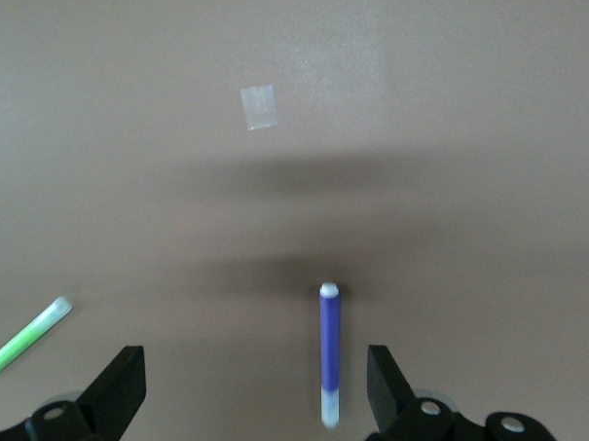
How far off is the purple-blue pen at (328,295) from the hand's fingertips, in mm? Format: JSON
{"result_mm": 153}
